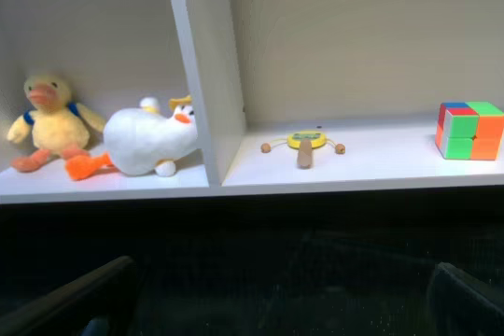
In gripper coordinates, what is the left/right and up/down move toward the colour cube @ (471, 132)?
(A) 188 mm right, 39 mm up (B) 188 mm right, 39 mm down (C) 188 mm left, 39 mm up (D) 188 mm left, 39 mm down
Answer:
(B)
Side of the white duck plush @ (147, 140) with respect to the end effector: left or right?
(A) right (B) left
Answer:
(B)
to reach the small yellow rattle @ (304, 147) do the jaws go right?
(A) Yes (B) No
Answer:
(A)
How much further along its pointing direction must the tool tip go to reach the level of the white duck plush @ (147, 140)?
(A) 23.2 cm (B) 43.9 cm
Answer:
(A)
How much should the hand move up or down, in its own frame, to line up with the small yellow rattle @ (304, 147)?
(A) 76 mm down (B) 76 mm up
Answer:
(A)
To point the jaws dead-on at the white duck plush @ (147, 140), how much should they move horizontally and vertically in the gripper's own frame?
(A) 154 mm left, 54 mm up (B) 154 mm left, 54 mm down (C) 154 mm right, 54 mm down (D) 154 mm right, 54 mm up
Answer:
(B)
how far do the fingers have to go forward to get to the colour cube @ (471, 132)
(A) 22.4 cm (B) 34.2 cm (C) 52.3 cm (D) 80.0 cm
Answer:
(A)
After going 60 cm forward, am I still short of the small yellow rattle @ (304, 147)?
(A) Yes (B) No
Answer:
(B)
